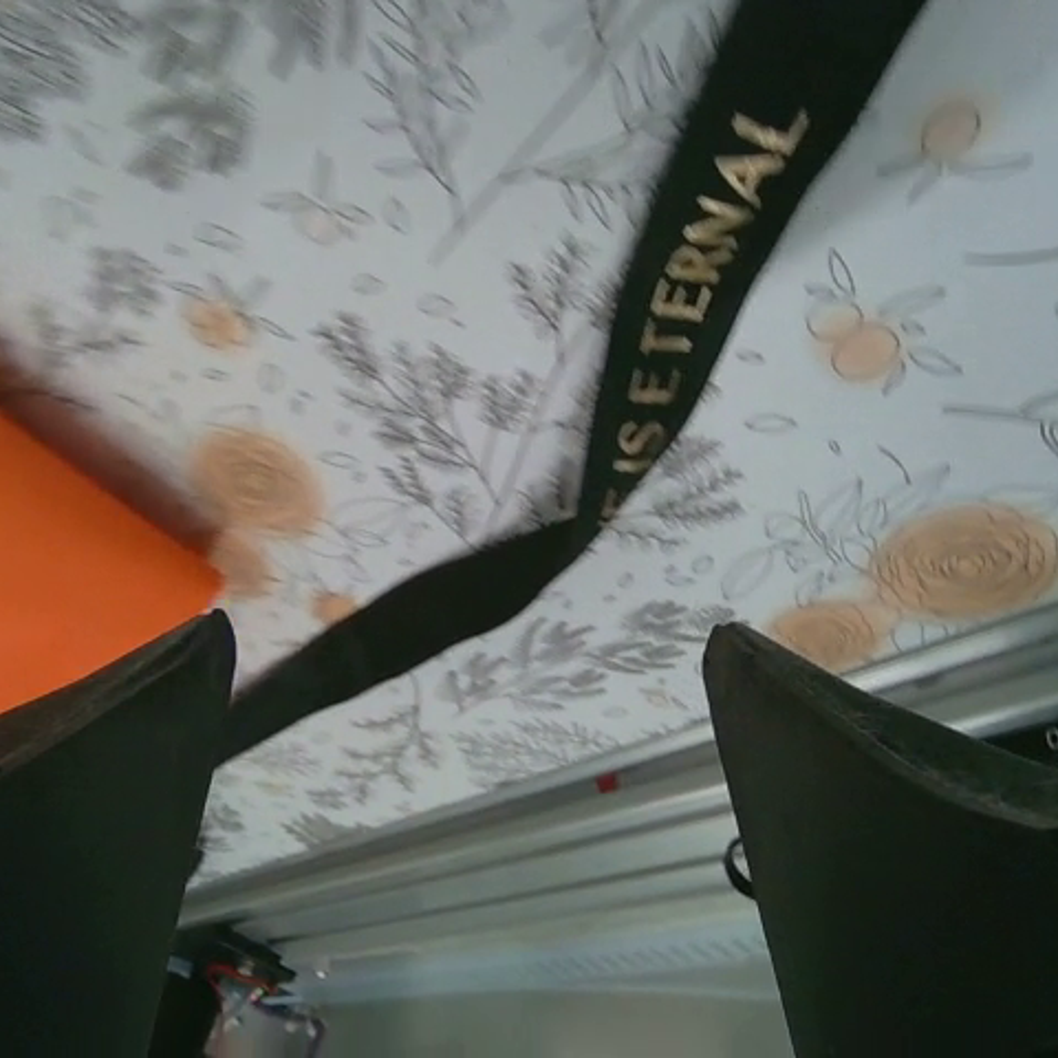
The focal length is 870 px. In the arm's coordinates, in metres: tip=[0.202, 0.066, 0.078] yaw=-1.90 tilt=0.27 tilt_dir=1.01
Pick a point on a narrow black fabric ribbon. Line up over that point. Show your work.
Narrow black fabric ribbon: at (796, 67)
Spot straight below the gripper: (550, 396)
Error right in the picture ≈ 0.035 m
Error up in the picture ≈ 0.074 m
Picture right, in the arm's axes = (cos(yaw), sin(yaw)) = (cos(-1.90), sin(-1.90)) = (-0.323, -0.946)
Picture up, in the arm's axes = (-sin(yaw), cos(yaw)) = (0.946, -0.323)
Move = error right × picture right + error up × picture up = 0.035 × (-0.323, -0.946) + 0.074 × (0.946, -0.323) = (0.059, -0.057) m
Goal = tip + move = (0.202, 0.066) + (0.059, -0.057) = (0.261, 0.009) m
Length of the move = √(0.059² + (-0.057)²) = 0.082 m
Lined up to begin with (within 0.02 m)? 0.082 ≥ 0.02, so no
